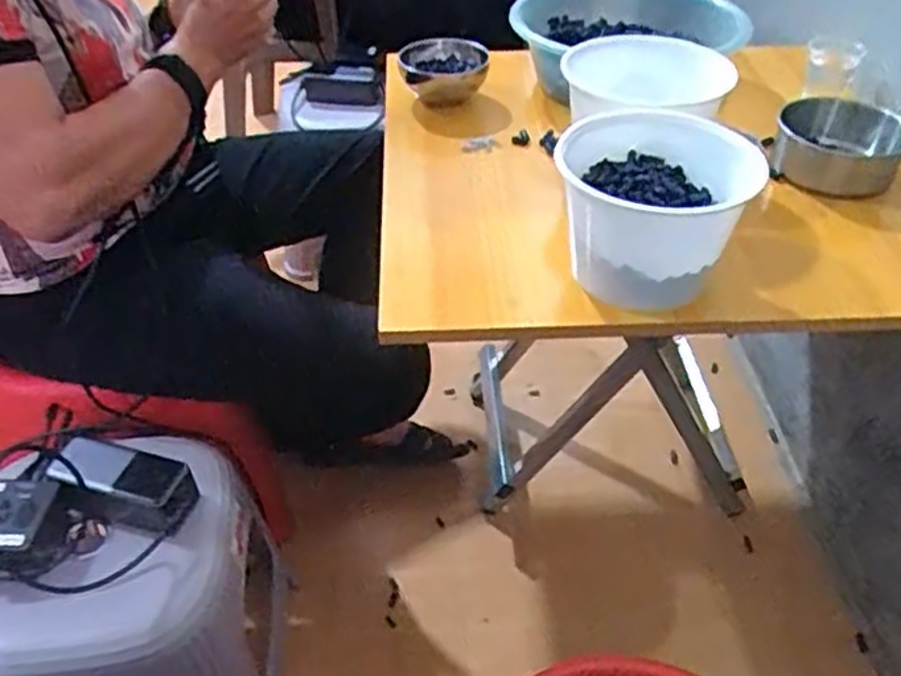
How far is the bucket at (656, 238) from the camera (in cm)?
70.9
